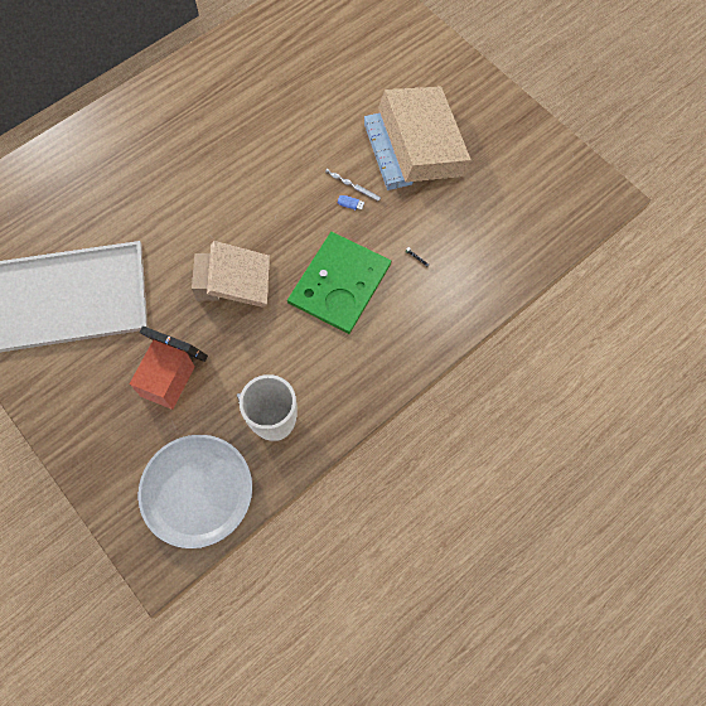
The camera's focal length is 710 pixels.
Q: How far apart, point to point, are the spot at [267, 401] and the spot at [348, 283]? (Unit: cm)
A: 22.5 cm
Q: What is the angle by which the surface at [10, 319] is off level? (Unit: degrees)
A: 0°
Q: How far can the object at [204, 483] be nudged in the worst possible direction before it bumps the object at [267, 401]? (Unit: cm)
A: 3.5 cm
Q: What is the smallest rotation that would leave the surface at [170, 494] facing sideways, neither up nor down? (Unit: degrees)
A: 90°
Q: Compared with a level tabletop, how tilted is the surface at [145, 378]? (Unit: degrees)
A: 0°
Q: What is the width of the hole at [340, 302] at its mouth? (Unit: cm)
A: 4.7 cm
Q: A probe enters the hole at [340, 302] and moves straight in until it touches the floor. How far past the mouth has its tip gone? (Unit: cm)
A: 0.5 cm
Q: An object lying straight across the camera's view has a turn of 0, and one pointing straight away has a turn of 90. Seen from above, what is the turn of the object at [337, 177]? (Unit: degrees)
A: 32°
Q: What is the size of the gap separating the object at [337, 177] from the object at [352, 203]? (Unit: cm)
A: 1.5 cm
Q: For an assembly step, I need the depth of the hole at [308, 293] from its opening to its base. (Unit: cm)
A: 1.0 cm
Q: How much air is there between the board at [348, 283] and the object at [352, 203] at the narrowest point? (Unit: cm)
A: 5.4 cm
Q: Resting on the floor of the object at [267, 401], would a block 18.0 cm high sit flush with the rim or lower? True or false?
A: false
